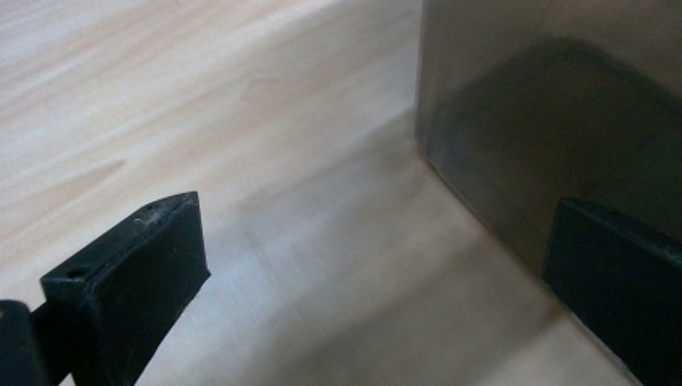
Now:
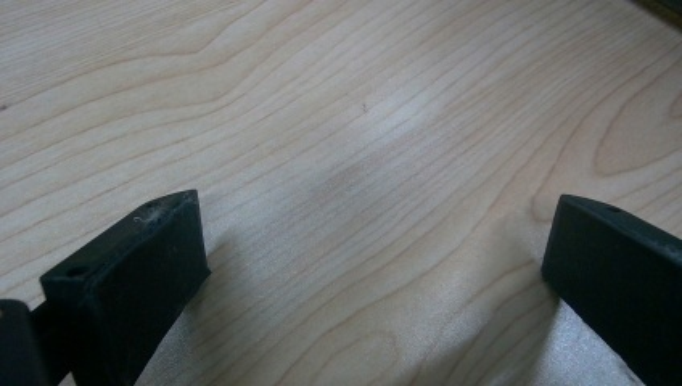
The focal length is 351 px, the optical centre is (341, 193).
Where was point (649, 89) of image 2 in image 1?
out of view
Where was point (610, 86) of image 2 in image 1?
out of view
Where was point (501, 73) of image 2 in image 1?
out of view
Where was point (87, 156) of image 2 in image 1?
out of view
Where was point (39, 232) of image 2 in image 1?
out of view
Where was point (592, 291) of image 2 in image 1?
on the gripper
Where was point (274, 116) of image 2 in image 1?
out of view
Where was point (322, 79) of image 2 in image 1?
out of view
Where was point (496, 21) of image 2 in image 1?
out of view
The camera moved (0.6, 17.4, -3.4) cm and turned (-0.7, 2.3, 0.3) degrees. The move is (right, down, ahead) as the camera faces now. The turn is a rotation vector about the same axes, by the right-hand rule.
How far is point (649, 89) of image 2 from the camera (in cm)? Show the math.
In image 1: out of view, so can't triangulate
Depth ≈ 12.3 cm
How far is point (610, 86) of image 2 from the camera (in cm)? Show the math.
In image 1: out of view, so can't triangulate
Depth ≈ 12.3 cm
